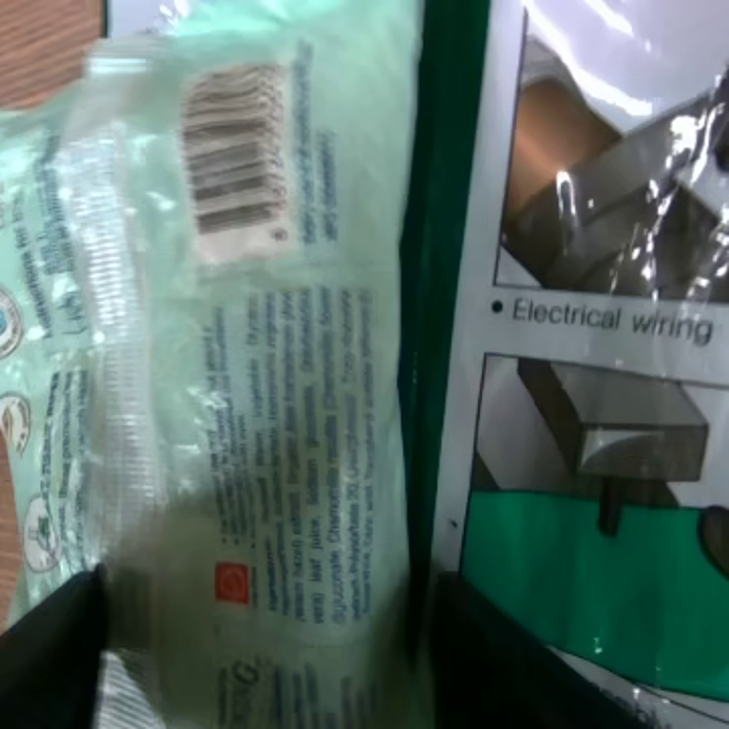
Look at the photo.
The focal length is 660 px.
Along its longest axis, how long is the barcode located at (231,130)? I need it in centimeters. 2.5 cm.
